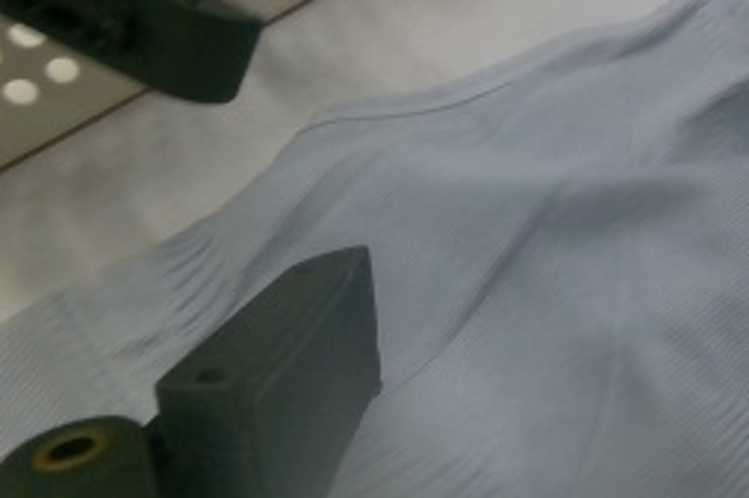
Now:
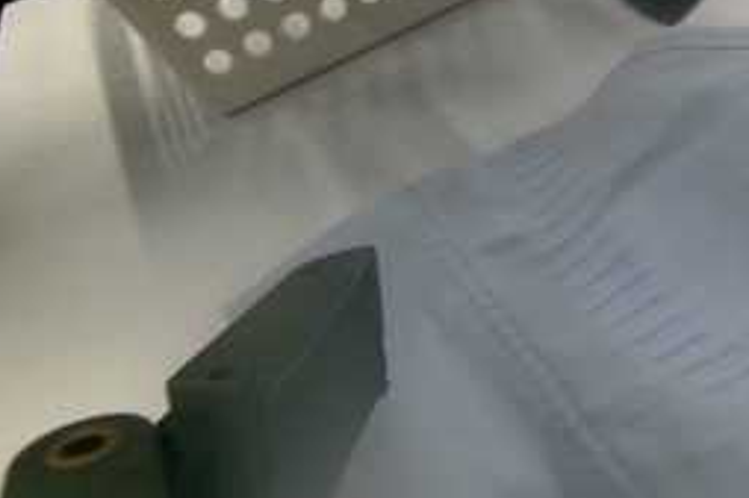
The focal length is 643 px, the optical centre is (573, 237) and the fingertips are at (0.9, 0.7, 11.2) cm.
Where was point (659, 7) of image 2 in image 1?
[204, 96]
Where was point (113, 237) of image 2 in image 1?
out of view
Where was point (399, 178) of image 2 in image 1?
[75, 272]
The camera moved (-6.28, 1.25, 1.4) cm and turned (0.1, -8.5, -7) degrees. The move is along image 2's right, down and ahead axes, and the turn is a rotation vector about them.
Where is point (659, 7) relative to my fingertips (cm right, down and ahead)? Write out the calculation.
In image 1: (204, 96)
Lens distortion: small
With the camera's turn undone = (204, 96) rotated by (-0.1, 8.5, 7) degrees = (340, 71)
Disparity in x = 340 - 659 = -319 px
Pixels from centre = 340 - 573 = -233 px
Depth = (focal length × move right - pixels from centre × move ahead) / disparity = (643 × (-6.28) - (-233) × 1.4) / (-319) = (-4038.04 - (-326.2)) / (-319) = -3711.84 / (-319) = 11.6 cm
Right of the camera = (x - centre x) × depth / focal length = (659 - 573) × 11.6 / 643 = 1.6 cm
Down from the camera = (y - centre y) × depth / focal length = (7 - 237) × 11.6 / 643 = -4.1 cm
Offset = (right, down, depth) - fingertips = (1.6, -4.1, 11.6) - (0.9, 0.7, 11.2) = (0.7, -4.8, 0.4) cm
Would closing now pinch that exact spot? no
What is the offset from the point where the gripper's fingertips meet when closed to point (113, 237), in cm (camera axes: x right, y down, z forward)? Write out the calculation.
In image 1: out of view, so can't triangulate
Depth by eye ≈ 21.7 cm
Right of the camera ≈ -15.7 cm
Down from the camera ≈ 0.0 cm
Offset = (right, down, depth) - fingertips = (-15.7, 0.0, 21.7) - (0.9, 0.7, 11.2) = (-16.6, -0.7, 10.5) cm
Would closing now pinch that exact spot? no
